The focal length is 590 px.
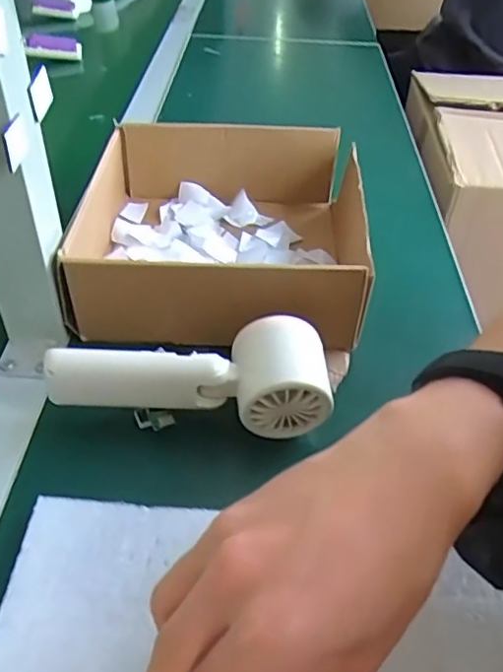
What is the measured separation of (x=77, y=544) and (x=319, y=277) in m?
0.207

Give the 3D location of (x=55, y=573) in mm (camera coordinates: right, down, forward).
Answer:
(-96, 117, 288)

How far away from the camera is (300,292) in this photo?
38.3 cm

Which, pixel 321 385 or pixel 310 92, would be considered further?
pixel 310 92

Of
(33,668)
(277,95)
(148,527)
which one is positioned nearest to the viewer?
(33,668)

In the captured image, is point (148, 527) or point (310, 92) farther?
point (310, 92)

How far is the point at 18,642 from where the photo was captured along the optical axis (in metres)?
0.265

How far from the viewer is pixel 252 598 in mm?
188

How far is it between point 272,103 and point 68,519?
0.858 metres

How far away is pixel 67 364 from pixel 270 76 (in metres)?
0.769

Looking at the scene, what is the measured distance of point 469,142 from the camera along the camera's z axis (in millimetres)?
818

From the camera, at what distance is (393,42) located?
1387 millimetres

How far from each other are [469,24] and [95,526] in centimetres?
119.8

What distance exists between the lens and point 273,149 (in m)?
0.520

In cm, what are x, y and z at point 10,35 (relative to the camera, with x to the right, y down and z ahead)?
(-12.1, -15.0, 28.7)

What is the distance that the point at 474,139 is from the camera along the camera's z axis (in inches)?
32.75

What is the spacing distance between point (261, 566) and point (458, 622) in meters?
0.141

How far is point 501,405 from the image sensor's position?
0.248 meters

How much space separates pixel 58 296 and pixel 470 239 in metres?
0.647

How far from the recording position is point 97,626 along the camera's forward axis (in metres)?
0.271

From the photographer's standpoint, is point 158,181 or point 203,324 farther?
point 158,181

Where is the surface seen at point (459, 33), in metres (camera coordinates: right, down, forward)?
(0.405, -0.591, 1.159)

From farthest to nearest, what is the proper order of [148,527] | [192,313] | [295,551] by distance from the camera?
[192,313]
[148,527]
[295,551]
